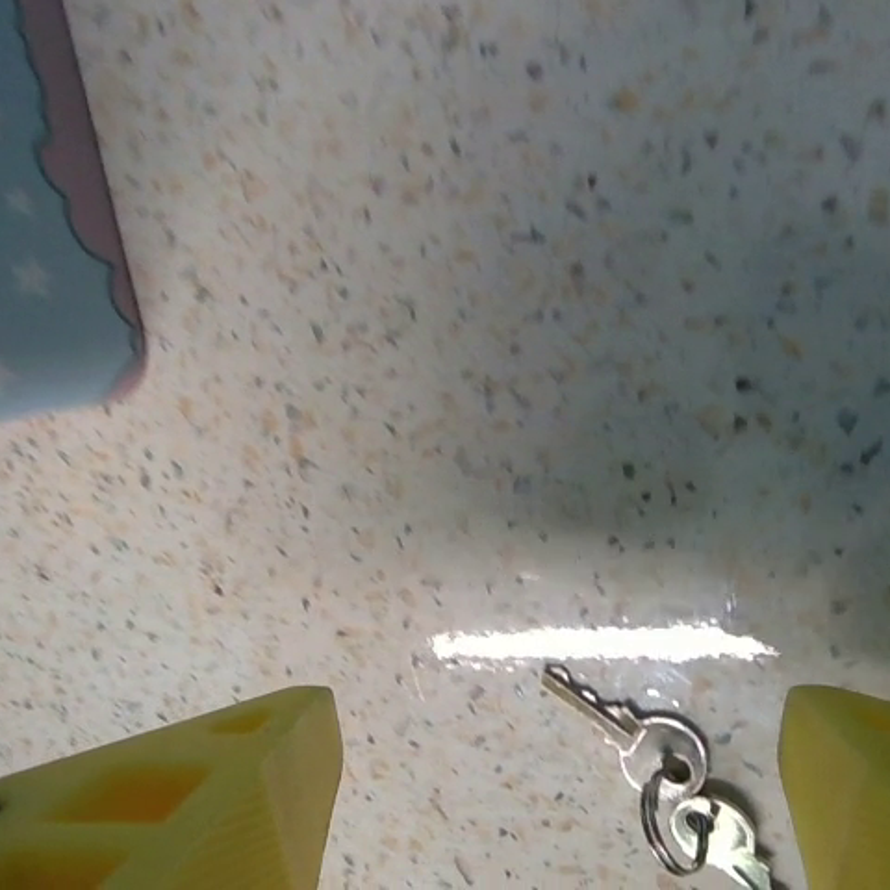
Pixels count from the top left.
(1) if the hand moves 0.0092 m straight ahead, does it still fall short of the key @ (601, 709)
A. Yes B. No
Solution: A.
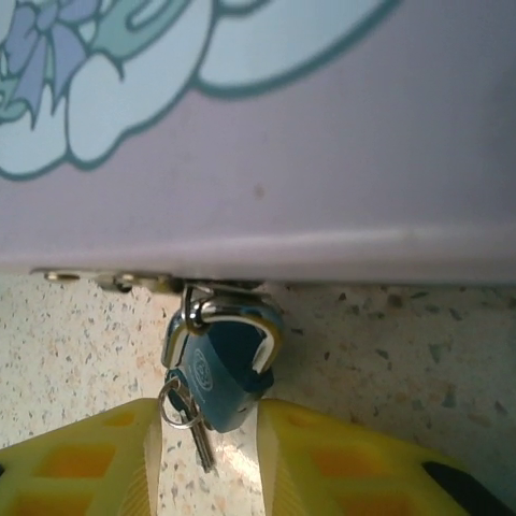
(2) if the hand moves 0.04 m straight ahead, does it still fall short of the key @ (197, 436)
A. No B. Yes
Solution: A.
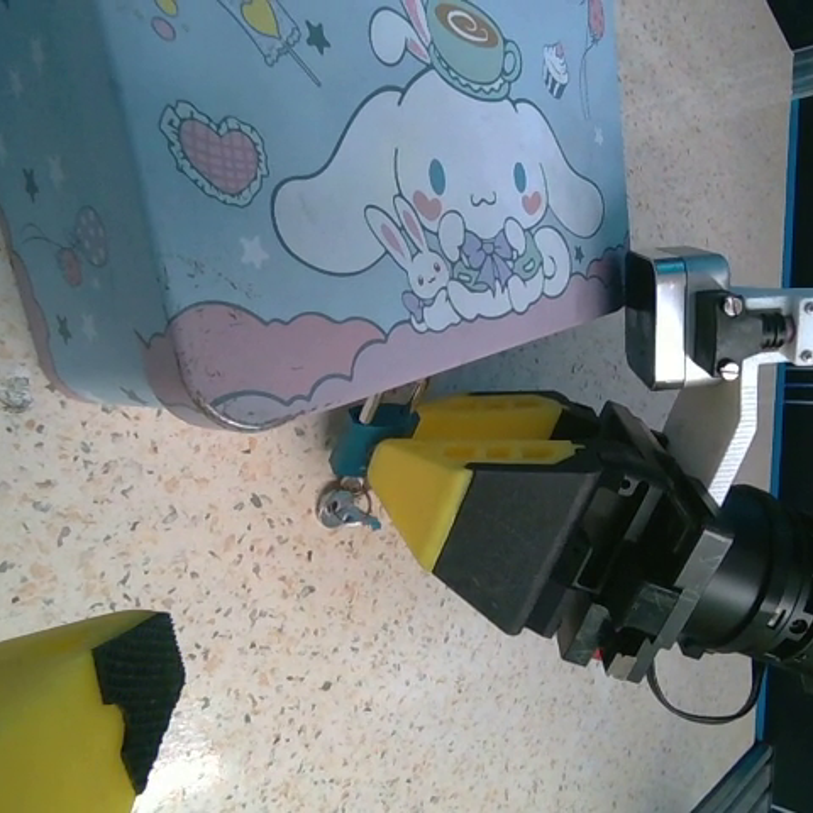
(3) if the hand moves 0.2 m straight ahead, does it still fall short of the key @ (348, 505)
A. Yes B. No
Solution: B.
